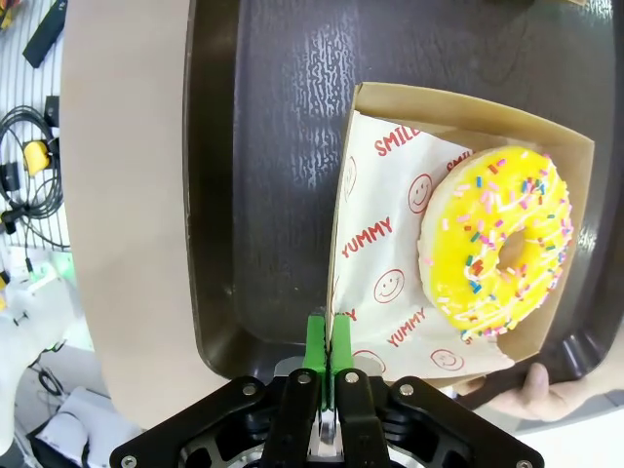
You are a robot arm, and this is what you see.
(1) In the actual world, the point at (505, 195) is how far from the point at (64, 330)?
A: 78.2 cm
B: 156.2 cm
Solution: A
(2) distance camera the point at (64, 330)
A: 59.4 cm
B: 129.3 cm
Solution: A
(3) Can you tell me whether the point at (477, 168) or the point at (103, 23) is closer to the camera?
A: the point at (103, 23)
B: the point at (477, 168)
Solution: B
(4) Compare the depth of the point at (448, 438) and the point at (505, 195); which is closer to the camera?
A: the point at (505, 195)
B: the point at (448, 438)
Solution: B
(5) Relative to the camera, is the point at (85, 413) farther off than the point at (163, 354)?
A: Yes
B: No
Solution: A
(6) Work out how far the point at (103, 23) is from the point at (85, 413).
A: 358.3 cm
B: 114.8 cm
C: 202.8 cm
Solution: C
